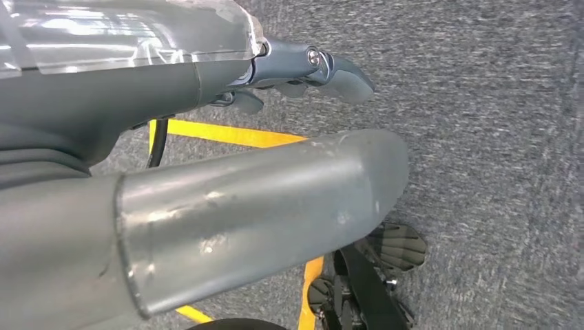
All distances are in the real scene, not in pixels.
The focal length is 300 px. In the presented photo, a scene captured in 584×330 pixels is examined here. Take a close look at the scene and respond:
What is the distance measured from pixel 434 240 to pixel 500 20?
0.789 feet

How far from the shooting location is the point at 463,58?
12.20 inches

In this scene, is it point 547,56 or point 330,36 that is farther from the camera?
point 330,36

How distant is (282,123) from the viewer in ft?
1.434

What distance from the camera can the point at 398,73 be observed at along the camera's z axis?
1.134ft

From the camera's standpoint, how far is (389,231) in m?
0.364

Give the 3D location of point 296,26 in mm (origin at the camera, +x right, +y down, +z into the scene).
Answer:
(6, -192, 405)

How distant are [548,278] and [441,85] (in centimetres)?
22.4

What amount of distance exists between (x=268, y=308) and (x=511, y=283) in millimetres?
349

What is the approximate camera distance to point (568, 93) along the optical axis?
0.271 m

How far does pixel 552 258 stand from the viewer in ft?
0.960

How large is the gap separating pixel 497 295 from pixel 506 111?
19.7 cm

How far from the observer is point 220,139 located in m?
0.502

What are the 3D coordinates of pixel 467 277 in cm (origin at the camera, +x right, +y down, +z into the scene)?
(19.8, 12.5, 33.5)

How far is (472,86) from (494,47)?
41 mm

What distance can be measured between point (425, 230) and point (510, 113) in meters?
0.154

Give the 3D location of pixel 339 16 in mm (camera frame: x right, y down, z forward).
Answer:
(59, -190, 373)

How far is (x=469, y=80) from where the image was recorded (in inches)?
12.20

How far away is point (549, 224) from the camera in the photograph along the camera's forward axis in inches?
11.44
